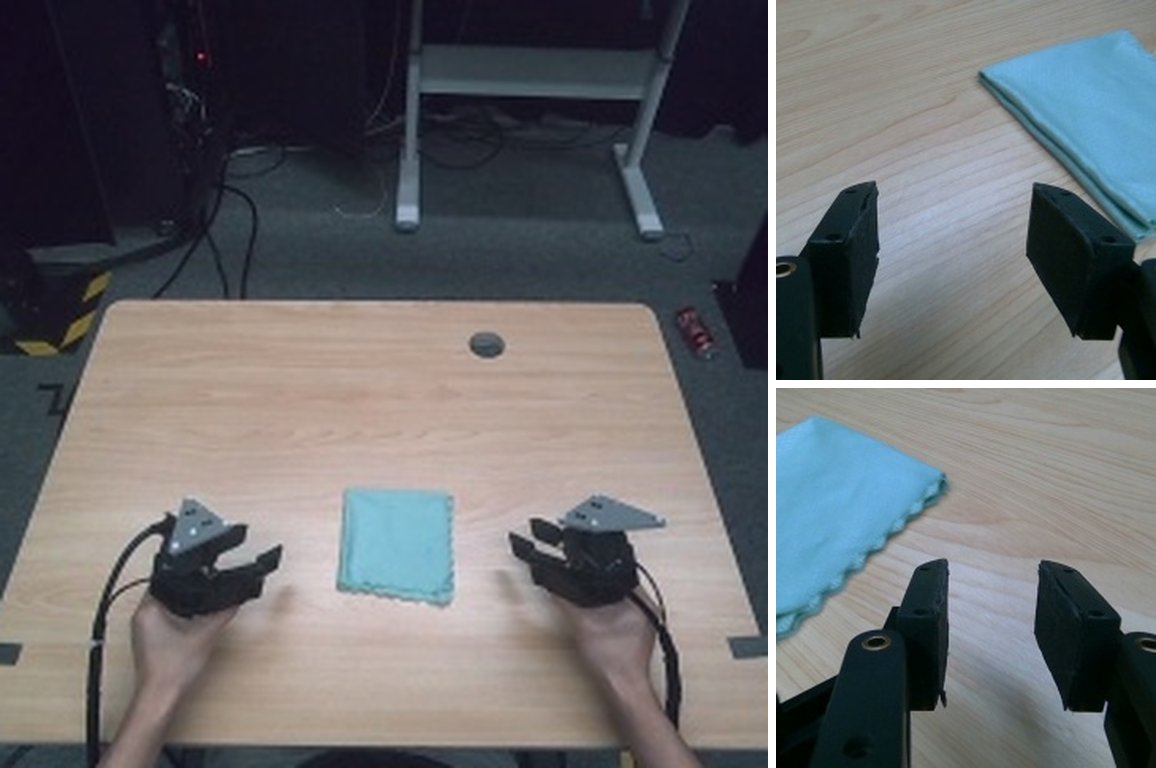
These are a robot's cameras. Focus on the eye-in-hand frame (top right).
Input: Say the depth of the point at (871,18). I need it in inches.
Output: It's roughly 8.9 in from the lens.
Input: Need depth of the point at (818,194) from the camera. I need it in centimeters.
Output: The camera is 14.1 cm from the point at (818,194).
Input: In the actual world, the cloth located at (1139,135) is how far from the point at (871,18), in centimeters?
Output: It's about 18.3 cm.
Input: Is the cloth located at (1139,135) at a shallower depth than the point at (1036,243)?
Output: Nope
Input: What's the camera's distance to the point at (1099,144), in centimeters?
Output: The point at (1099,144) sits about 19.2 cm away.
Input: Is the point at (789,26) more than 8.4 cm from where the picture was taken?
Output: Yep
